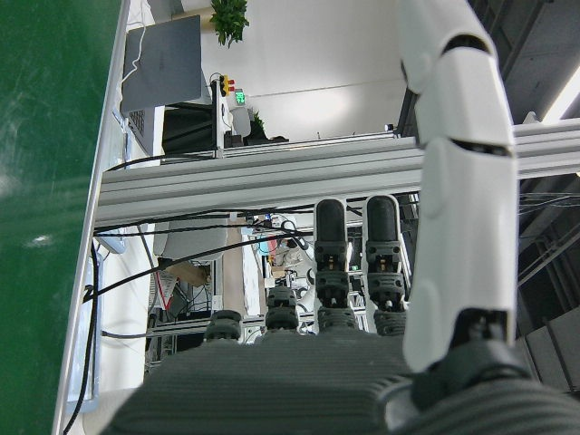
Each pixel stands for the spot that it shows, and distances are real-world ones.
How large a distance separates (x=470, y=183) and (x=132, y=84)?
1.208 meters

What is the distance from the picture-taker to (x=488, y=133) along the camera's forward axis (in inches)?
3.36

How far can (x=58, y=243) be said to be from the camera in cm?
26.4

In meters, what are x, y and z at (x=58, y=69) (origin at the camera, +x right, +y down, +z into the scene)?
(-0.157, -0.102, 0.282)

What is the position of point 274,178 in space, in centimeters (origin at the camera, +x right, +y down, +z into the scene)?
(-2.0, -4.9, 48.3)

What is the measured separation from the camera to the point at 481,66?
0.305 feet

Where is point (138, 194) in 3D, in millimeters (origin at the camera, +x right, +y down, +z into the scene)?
(-176, -30, 483)

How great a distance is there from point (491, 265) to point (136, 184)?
0.467 meters

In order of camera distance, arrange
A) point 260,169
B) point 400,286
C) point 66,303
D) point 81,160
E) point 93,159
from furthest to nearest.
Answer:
point 260,169 > point 93,159 > point 81,160 > point 66,303 > point 400,286

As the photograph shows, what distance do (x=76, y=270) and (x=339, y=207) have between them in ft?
0.603

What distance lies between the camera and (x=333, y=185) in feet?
1.564

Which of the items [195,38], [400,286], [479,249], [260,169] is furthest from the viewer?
[195,38]

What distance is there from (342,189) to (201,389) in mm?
404

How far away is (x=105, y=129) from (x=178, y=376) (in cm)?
32.0

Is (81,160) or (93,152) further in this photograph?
(93,152)

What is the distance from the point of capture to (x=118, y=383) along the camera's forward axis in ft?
3.020

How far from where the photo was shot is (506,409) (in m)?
0.071

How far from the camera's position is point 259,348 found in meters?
0.107

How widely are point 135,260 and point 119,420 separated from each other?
1.085 meters

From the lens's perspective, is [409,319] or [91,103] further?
[91,103]

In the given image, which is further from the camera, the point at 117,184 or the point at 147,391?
the point at 117,184

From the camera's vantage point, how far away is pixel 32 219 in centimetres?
23.7

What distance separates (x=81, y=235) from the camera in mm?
296
